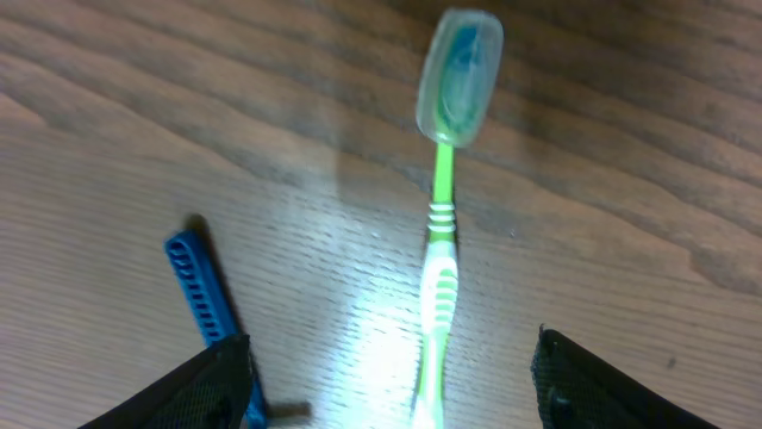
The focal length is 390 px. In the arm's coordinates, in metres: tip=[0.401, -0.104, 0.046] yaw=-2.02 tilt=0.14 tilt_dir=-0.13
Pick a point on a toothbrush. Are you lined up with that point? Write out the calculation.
Toothbrush: at (461, 66)
Where the gripper would land: (388, 257)
Gap right in the image ≈ 0.020 m
Gap up in the image ≈ 0.067 m
Image right, in the arm's axes = (cos(yaw), sin(yaw)) = (cos(-2.02), sin(-2.02)) = (-0.434, -0.901)
Image up, in the arm's axes = (-sin(yaw), cos(yaw)) = (0.901, -0.434)
Move = gap right × image right + gap up × image up = 0.020 × (-0.434, -0.901) + 0.067 × (0.901, -0.434) = (0.052, -0.047) m
Goal = tip + move = (0.401, -0.104) + (0.052, -0.047) = (0.453, -0.151) m
Distance to move = √(0.052² + (-0.047)²) = 0.070 m
Lined up (within 0.02 m)? 0.070 ≥ 0.02, so no
